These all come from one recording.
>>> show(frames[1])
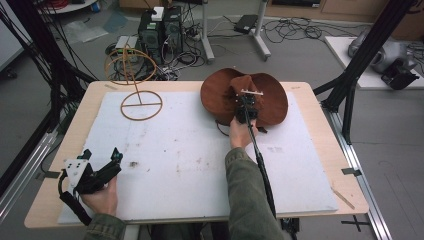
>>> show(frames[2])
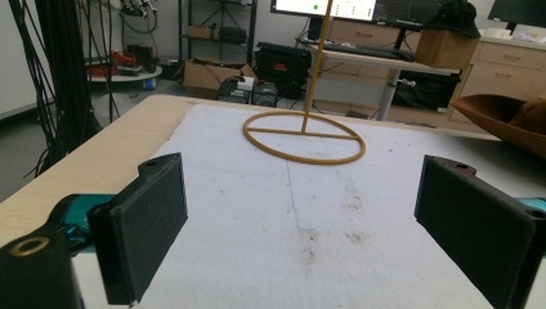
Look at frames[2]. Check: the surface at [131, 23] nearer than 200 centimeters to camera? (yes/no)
No
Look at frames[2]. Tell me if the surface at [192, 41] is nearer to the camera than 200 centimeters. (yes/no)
No
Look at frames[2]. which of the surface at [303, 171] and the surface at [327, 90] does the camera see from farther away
My answer is the surface at [327, 90].
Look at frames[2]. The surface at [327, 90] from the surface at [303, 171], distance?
I'd say 186 centimeters.
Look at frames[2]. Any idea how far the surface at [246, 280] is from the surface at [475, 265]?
Roughly 12 centimeters in a straight line.
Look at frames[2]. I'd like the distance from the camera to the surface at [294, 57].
Estimated at 266 centimeters.
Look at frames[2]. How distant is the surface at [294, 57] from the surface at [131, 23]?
That's roughly 178 centimeters.
